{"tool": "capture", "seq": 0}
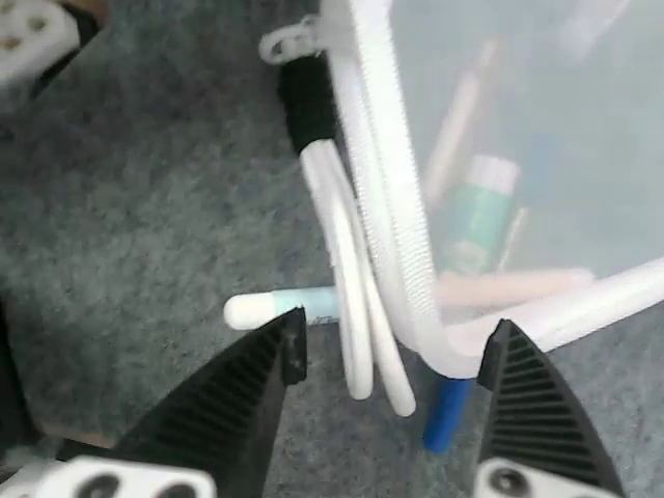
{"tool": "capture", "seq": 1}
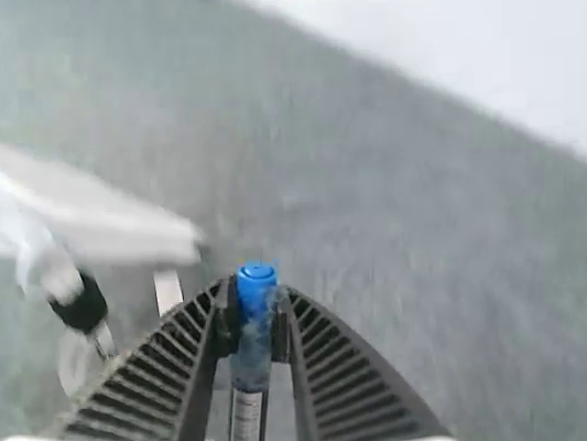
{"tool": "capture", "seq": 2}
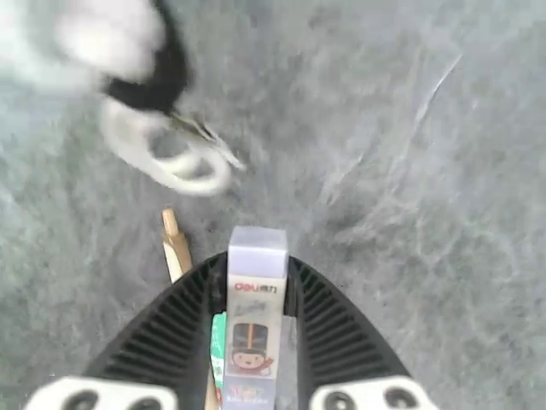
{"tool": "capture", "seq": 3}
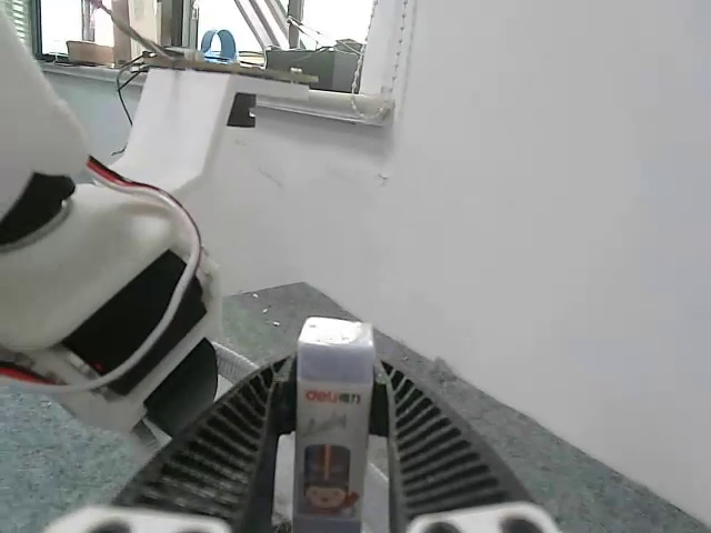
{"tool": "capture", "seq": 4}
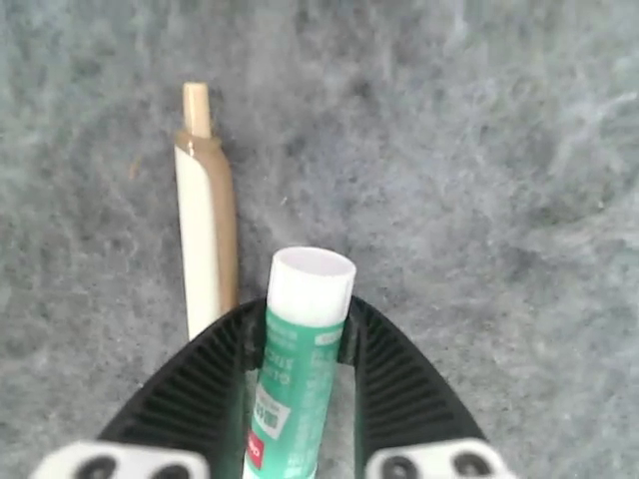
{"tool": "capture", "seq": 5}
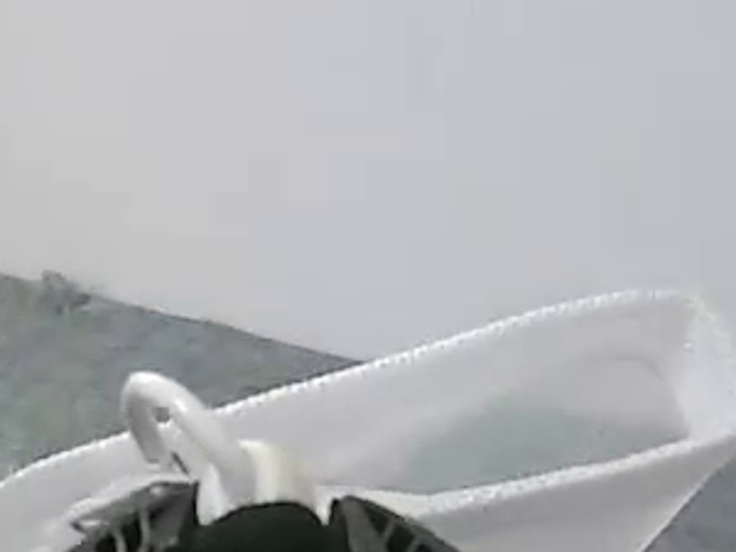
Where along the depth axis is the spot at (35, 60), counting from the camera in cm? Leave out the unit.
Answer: 58.6
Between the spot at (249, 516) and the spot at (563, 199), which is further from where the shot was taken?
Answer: spot at (563, 199)
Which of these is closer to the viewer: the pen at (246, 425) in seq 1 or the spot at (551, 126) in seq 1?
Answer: pen at (246, 425) in seq 1
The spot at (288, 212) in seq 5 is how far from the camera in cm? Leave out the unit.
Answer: 55.9
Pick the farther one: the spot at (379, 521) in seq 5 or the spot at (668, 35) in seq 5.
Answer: spot at (668, 35) in seq 5
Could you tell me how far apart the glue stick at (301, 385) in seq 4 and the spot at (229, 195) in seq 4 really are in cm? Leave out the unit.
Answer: 5.2
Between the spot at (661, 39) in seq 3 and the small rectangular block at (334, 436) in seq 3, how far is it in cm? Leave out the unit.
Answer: 40.1
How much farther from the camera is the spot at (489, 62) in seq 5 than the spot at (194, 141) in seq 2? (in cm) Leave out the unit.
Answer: 30.6
